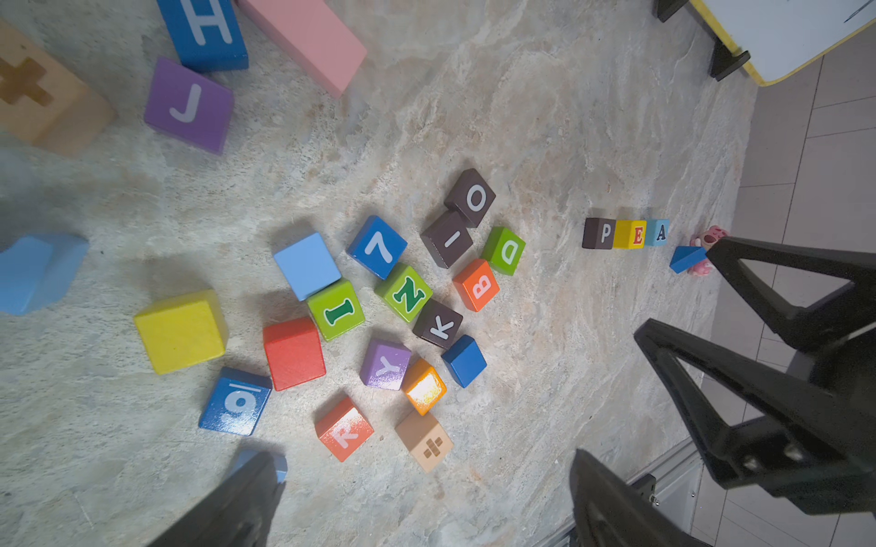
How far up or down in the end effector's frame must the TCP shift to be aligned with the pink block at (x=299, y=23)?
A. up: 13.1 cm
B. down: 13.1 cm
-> A
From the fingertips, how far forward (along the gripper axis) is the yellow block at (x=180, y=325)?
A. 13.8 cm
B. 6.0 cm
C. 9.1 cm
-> B
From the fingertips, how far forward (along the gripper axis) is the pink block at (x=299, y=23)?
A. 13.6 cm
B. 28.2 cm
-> A
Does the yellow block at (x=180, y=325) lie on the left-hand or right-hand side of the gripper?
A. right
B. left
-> B
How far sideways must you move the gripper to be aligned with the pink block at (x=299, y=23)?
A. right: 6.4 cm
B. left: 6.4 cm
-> B
